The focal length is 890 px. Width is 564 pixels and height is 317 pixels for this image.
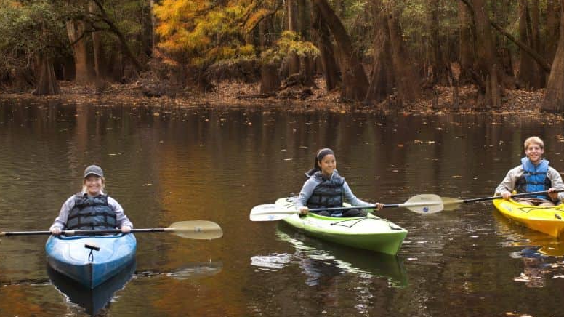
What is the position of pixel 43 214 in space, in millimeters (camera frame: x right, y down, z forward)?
(-3289, 767, 12473)

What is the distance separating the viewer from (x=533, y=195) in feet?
39.0

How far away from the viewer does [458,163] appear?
17.4 metres

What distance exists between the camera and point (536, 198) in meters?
11.7

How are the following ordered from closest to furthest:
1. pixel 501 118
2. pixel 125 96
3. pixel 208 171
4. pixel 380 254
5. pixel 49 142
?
pixel 380 254
pixel 208 171
pixel 49 142
pixel 501 118
pixel 125 96

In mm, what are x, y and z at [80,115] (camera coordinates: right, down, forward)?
(-6939, -1469, 30918)

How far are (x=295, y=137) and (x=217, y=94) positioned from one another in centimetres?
2106

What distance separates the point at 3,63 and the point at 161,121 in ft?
58.0

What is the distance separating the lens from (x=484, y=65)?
3225 centimetres

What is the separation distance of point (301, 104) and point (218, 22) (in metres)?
4.88

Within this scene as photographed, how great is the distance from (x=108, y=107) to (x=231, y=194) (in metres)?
23.0

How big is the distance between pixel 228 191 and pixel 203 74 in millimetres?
28132

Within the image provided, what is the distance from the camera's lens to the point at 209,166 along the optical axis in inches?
688

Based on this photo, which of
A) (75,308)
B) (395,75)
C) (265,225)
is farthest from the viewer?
(395,75)

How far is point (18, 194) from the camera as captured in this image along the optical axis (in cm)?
1417

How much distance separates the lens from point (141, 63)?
49589 millimetres

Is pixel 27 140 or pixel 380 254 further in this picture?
pixel 27 140

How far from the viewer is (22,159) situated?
18554 millimetres

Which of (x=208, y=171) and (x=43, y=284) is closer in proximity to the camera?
(x=43, y=284)

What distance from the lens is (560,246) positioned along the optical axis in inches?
405

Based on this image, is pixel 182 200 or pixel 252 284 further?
pixel 182 200

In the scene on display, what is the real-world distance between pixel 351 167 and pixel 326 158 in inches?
249

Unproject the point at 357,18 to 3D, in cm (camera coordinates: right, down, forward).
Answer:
(299, -551, 3484)
